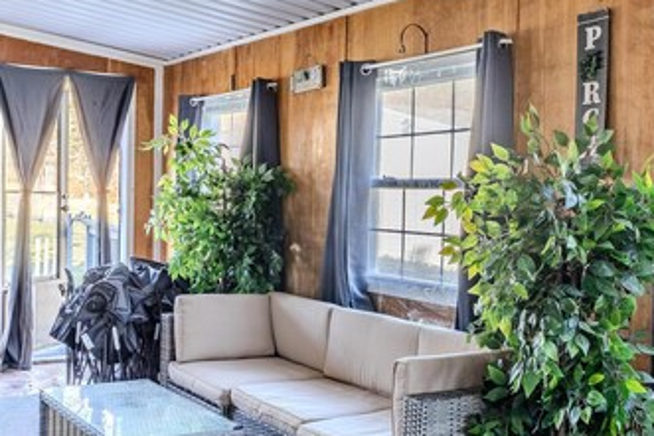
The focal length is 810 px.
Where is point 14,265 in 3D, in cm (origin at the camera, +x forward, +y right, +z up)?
(615, -237, -36)

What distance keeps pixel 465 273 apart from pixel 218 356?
5.21 ft

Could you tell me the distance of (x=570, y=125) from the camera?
3344 millimetres

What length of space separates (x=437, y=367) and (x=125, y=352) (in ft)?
8.40

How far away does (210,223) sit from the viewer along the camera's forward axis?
16.1ft

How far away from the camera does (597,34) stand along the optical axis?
126 inches

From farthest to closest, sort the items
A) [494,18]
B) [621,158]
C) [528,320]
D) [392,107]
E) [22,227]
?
[22,227]
[392,107]
[494,18]
[621,158]
[528,320]

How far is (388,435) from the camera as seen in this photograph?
3087 millimetres

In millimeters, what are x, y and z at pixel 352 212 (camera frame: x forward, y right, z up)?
(4428, 142, 31)

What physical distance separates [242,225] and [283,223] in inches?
13.4

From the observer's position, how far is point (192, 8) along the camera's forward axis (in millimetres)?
5067

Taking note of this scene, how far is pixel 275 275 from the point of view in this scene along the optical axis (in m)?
4.93

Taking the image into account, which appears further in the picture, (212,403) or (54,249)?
(54,249)

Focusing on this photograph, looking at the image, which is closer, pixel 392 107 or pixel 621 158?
pixel 621 158

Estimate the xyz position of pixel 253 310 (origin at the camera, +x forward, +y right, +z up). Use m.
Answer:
(4.65, -0.42, -0.54)

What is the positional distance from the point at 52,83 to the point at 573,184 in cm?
474

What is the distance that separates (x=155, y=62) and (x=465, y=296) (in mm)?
4138

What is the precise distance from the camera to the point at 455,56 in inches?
154

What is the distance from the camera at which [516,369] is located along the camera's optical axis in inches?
103

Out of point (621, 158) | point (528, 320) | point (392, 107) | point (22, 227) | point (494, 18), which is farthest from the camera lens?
point (22, 227)

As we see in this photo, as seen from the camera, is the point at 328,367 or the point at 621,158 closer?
the point at 621,158

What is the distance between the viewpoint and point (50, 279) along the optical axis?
20.9 ft

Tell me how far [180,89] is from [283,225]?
2052 mm
